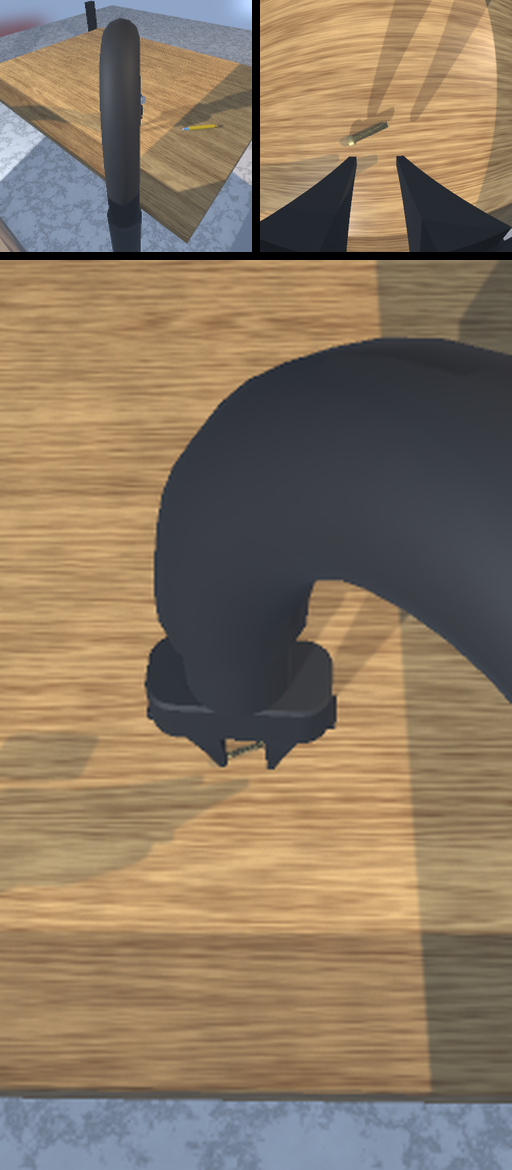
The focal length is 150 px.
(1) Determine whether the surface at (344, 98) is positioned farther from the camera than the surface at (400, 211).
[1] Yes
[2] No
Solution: 2
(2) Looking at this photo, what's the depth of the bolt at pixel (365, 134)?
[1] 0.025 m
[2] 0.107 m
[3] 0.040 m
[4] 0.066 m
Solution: 2
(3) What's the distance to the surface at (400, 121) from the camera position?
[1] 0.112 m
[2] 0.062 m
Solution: 1
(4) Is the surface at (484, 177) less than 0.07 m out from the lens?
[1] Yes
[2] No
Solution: 2
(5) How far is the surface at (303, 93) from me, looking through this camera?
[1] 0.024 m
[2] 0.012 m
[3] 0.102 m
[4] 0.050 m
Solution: 3
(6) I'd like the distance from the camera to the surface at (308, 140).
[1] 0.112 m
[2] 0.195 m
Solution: 1
